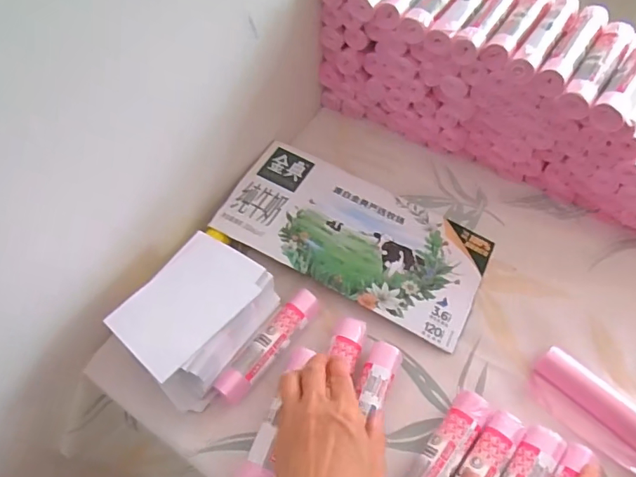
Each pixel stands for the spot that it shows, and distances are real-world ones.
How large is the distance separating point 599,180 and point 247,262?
360 millimetres

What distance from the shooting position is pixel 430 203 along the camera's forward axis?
539 millimetres

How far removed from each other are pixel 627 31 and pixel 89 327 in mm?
571

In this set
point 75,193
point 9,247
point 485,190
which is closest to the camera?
point 9,247

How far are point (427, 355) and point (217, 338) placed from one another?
0.191 m

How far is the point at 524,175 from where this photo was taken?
555 millimetres

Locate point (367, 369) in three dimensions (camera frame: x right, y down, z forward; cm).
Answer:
(4.3, 11.4, 43.3)

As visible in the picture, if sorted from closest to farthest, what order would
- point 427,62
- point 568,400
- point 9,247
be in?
point 9,247, point 568,400, point 427,62

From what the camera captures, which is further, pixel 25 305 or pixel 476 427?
pixel 476 427

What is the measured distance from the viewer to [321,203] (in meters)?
0.529

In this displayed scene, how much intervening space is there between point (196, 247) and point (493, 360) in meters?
0.290

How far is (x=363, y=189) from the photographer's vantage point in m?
0.545

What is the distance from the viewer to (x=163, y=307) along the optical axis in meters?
0.414

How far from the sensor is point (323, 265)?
0.491m

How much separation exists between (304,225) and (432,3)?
0.838 ft

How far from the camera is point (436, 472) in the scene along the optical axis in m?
0.388

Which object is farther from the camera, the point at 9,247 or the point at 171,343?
the point at 171,343

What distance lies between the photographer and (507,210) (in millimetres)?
536

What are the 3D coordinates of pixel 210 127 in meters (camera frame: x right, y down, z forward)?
(-0.102, -0.105, 0.468)

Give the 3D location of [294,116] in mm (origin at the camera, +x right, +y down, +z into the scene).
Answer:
(-28, -145, 588)

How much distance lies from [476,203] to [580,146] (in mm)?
114

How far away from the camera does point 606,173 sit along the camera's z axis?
491 mm

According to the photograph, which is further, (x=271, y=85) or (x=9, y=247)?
(x=271, y=85)
